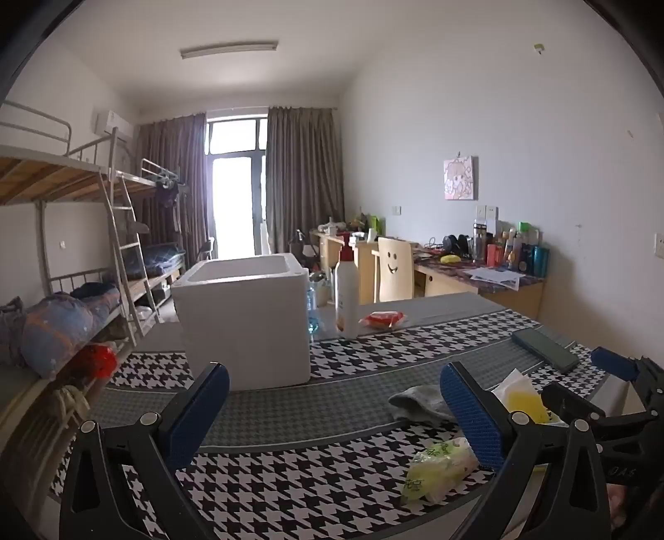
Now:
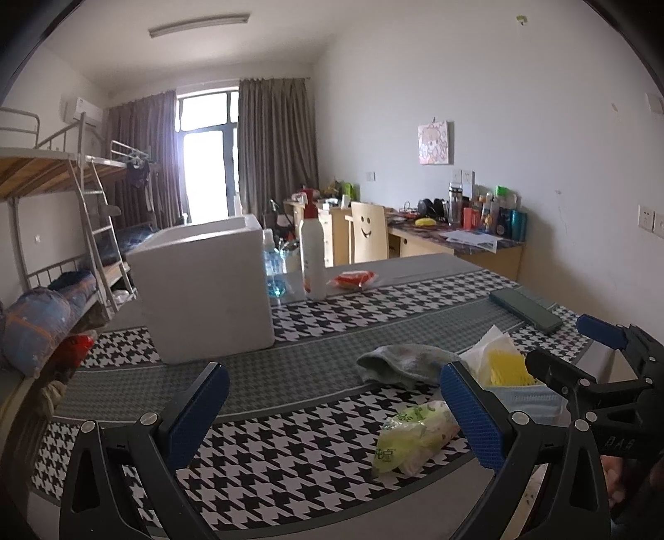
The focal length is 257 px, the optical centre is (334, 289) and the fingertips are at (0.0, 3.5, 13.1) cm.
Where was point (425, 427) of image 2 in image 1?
[450, 461]
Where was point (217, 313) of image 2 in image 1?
[258, 350]
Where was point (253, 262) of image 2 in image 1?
[295, 305]
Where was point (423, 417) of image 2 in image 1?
[449, 452]
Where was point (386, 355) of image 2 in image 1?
[417, 396]
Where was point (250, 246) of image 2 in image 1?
[293, 290]
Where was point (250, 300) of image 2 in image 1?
[291, 340]
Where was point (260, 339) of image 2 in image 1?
[298, 376]
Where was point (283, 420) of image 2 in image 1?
[320, 452]
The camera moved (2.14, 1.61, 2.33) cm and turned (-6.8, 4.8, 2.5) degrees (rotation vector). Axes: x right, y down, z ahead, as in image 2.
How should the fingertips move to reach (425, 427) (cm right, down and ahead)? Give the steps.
Match in image 1: (450, 461)
Lens distortion: too large to triangulate
Depth by eye ≈ 17.2 cm
Right of the camera ≈ 7.2 cm
Down from the camera ≈ 10.9 cm
From the fingertips = (right, down, depth) - fingertips = (7.2, 10.9, 17.2) - (0.0, 3.5, 13.1) = (7.2, 7.4, 4.1) cm
Is that point where the fingertips would close? no
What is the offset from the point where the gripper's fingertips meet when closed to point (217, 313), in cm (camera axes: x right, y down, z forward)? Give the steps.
Match in image 1: (258, 350)
Lens distortion: too large to triangulate
Depth by eye ≈ 28.8 cm
Right of the camera ≈ -14.2 cm
Down from the camera ≈ 2.9 cm
From the fingertips = (right, down, depth) - fingertips = (-14.2, 2.9, 28.8) - (0.0, 3.5, 13.1) = (-14.2, -0.6, 15.7) cm
Is that point where the fingertips would close? no
